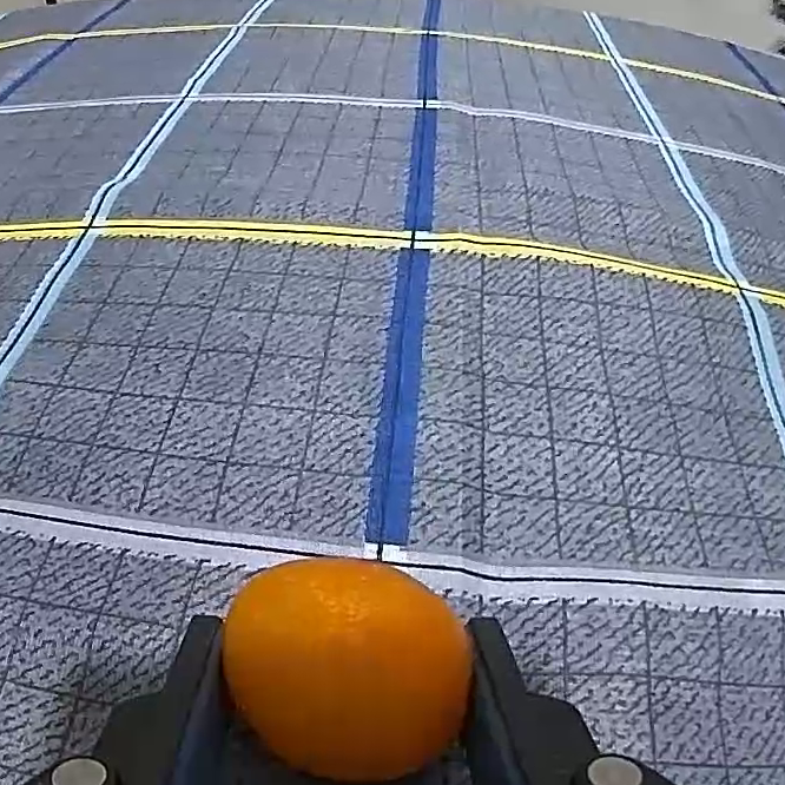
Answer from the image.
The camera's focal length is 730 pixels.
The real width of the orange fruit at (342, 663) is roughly 36 mm.
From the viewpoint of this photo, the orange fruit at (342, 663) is 95 mm away.
